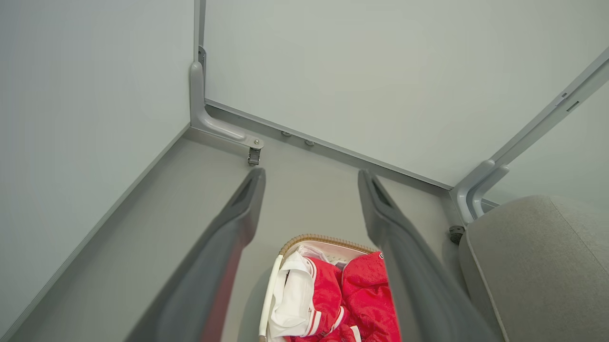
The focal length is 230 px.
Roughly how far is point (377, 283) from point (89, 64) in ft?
1.925

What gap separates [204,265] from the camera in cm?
6.8

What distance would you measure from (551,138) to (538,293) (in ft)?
1.790

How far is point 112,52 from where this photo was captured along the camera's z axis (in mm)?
321

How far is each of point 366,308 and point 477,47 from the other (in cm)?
68.0

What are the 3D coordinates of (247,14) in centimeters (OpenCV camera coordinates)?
(-15.1, -43.9, 59.1)

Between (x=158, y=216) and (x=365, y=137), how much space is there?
0.656 meters

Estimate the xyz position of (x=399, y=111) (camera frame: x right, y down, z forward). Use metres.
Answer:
(0.294, -0.217, 0.712)

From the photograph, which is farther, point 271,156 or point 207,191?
point 271,156

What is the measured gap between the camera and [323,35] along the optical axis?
60.1cm

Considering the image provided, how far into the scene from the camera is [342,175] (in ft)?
2.835

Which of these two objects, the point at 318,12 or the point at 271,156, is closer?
the point at 318,12

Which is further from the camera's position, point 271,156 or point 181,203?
point 271,156

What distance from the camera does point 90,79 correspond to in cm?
29.9

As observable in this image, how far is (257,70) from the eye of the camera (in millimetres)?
691

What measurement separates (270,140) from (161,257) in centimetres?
53.4

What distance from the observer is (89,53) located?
0.929 ft

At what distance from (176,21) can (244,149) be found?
41.0cm

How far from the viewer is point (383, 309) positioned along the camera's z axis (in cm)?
43.2

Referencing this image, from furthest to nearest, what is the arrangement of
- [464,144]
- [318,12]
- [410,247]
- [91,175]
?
[464,144] > [318,12] > [91,175] > [410,247]

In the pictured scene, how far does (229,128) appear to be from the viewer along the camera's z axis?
70.1 cm

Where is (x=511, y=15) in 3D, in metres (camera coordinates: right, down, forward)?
(0.483, -0.389, 0.505)

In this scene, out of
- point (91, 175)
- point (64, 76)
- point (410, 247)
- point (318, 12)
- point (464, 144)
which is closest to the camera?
point (410, 247)
